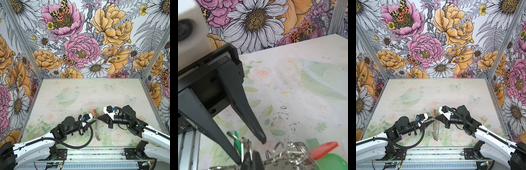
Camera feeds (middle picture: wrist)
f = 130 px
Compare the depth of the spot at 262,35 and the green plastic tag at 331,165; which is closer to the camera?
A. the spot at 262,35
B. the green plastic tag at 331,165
B. the green plastic tag at 331,165
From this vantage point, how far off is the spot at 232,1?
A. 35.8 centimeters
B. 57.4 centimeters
B. 57.4 centimeters
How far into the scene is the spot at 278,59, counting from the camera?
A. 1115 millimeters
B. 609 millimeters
B. 609 millimeters
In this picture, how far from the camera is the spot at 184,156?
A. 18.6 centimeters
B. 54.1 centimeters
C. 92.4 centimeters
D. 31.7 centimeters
D. 31.7 centimeters
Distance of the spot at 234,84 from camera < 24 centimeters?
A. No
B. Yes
B. Yes
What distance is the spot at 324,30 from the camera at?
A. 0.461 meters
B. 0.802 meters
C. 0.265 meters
B. 0.802 meters
